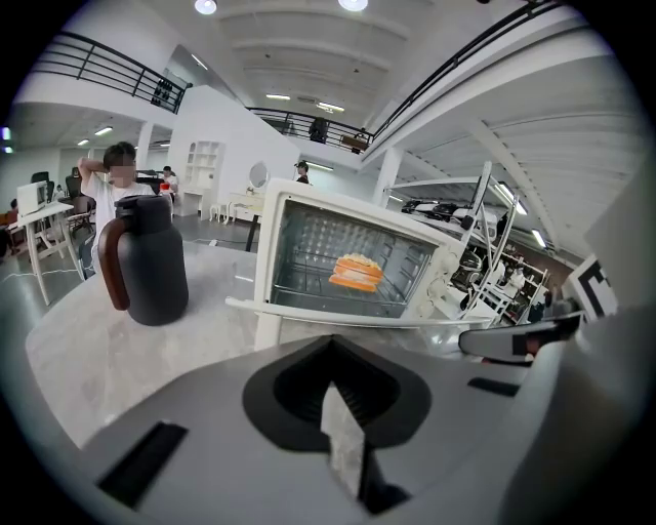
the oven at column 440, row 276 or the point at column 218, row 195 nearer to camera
The oven at column 440, row 276, it seems.
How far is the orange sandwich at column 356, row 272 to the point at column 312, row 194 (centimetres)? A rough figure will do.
Best guess: 19 cm.
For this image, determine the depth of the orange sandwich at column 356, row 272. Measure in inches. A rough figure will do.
That's 13 in.
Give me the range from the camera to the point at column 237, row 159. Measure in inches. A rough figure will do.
Estimated at 112 in.
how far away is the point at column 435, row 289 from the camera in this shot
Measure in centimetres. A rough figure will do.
About 31 cm from the camera.
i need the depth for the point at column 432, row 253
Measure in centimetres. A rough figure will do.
The depth is 30 cm.
